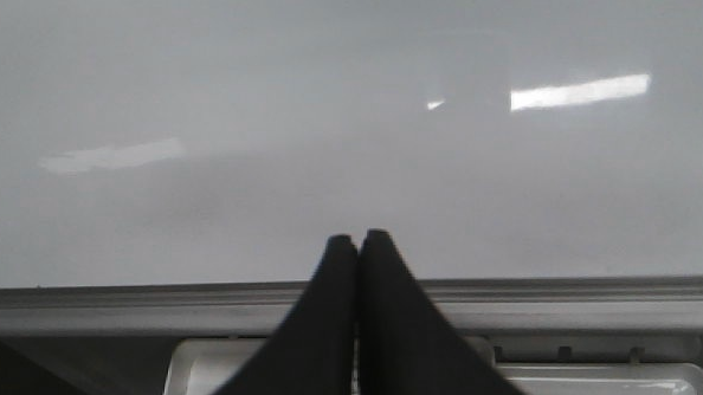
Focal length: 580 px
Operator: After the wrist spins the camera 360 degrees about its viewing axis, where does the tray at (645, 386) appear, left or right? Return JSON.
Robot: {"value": "right"}
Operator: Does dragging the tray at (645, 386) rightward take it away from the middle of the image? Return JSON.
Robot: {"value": "yes"}
